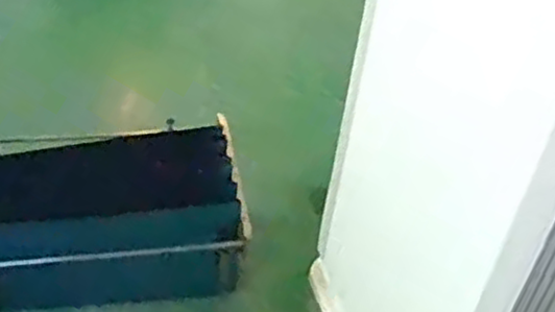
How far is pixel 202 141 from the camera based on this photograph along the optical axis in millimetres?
1892

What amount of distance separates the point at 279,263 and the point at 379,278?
2.654ft

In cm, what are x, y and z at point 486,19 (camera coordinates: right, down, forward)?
(31.6, -20.8, 113.6)

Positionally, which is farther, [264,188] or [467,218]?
[264,188]

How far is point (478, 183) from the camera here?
4.140 ft

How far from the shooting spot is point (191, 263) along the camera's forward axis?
2.040 m

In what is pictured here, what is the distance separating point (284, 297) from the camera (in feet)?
7.752

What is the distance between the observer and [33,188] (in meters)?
1.880

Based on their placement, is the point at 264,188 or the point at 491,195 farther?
the point at 264,188

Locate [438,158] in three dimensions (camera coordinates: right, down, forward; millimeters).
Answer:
(283, 1, 1344)

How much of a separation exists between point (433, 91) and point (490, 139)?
152 mm

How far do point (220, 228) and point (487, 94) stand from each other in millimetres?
844

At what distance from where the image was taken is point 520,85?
3.538 feet

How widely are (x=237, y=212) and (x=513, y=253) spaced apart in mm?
868

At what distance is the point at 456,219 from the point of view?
4.428 ft

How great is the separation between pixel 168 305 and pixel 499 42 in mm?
1252

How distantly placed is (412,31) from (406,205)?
1.137 feet

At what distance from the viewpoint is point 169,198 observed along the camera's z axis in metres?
1.875

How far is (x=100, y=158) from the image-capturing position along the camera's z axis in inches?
75.49

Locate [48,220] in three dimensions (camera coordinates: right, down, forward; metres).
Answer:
(-0.568, 0.158, 1.865)
